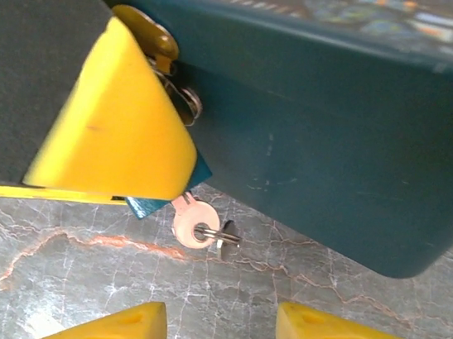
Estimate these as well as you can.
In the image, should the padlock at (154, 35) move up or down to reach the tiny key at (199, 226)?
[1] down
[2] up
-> 1
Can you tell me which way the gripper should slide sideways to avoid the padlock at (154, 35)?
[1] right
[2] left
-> 1
